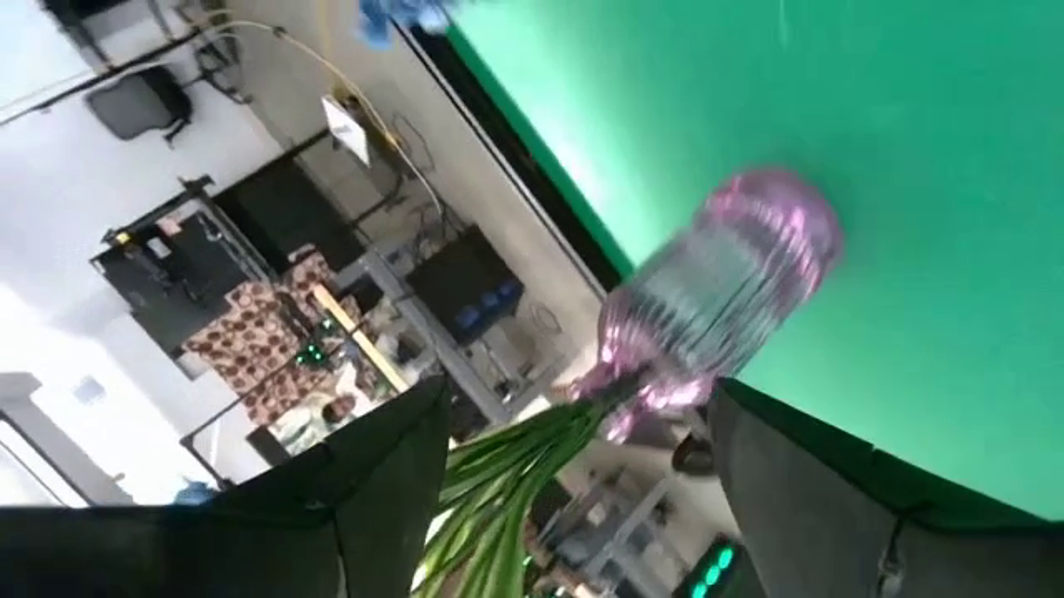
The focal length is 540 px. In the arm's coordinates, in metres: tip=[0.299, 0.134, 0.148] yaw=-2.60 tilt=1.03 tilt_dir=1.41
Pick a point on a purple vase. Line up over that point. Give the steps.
Purple vase: at (717, 298)
Spot straight below the gripper: (954, 48)
Error right in the picture ≈ -0.009 m
Error up in the picture ≈ -0.082 m
Picture right, in the arm's axes = (cos(yaw), sin(yaw)) = (cos(-2.60), sin(-2.60)) = (-0.857, -0.516)
Picture up, in the arm's axes = (-sin(yaw), cos(yaw)) = (0.516, -0.857)
Move = error right · picture right + error up · picture up = -0.009 · (-0.857, -0.516) + (-0.082) · (0.516, -0.857) = (-0.035, 0.075) m
New position = tip + move = (0.299, 0.134) + (-0.035, 0.075) = (0.264, 0.209) m
Length of the move = √((-0.035)² + 0.075²) = 0.083 m
Already lined up (within 0.02 m)? 0.083 ≥ 0.02, so no
